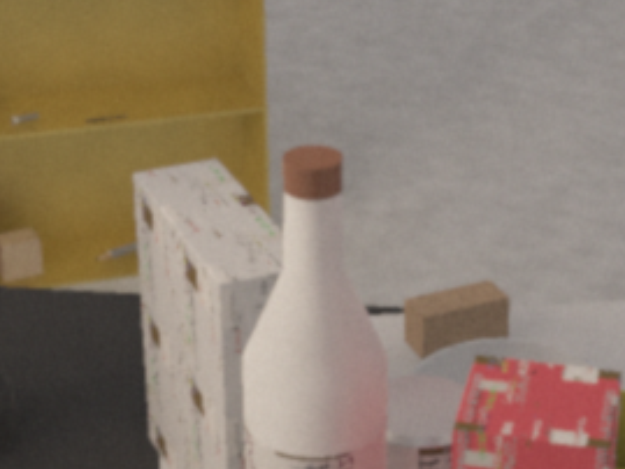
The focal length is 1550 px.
true distance the spot at pixel [349, 467] to the spot at pixel [421, 344]: 36.2 centimetres
farther target (the spot at pixel [252, 237], the spot at pixel [307, 251]): The spot at pixel [252, 237]
the spot at pixel [403, 356] observed depth: 117.6 centimetres
the bottle near [317, 446] depth value: 79.9 centimetres
the spot at pixel [421, 344] camera distance: 116.4 centimetres
the spot at pixel [468, 307] depth: 116.6 centimetres
lens-to-spot at pixel [349, 467] distance: 80.9 centimetres
